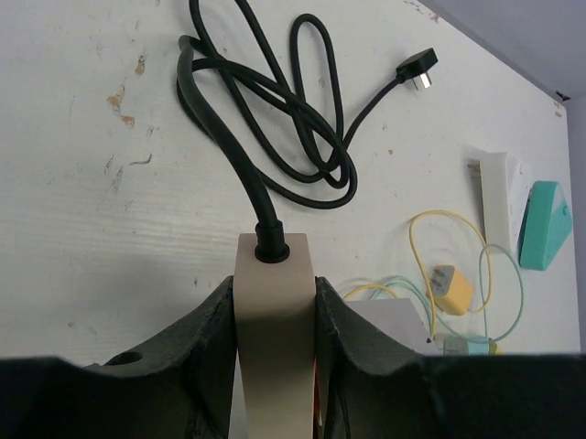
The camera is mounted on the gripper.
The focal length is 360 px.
As far as I can tell, point (542, 114) is 64 cm from the camera.
The distance from the camera to point (91, 390) comes out to 4 cm.
Taking depth into account, point (501, 49) and point (136, 301) are 65 cm apart.
Going straight from point (542, 114) to point (422, 32) covers 35 cm.
In camera coordinates, point (422, 32) has a depth of 44 cm.
The camera sees point (501, 49) at a depth of 58 cm.
Between point (523, 121) and point (132, 209), the one lying at greater depth is point (523, 121).
The 3D distance between point (132, 209) and point (523, 121) comes to 62 cm.
